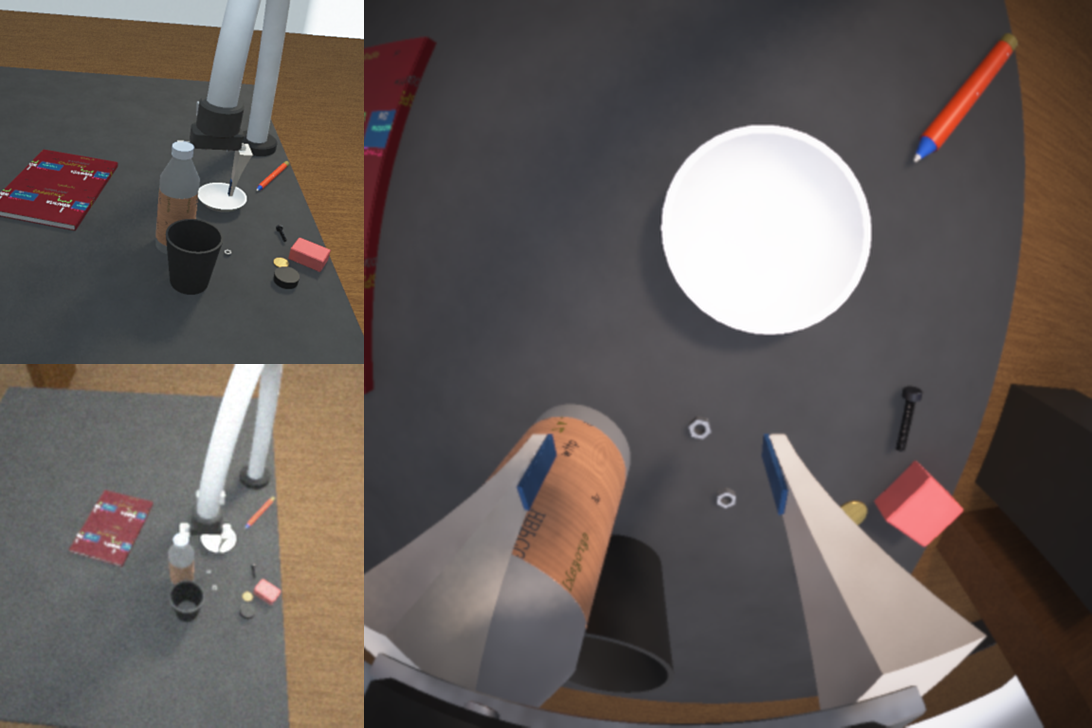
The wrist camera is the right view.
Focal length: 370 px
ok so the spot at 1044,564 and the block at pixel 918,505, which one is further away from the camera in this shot The farther one is the spot at 1044,564.
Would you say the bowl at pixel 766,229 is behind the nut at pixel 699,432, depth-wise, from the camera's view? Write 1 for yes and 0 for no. 0
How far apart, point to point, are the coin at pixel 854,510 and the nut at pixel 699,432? Looks like 4.4in.
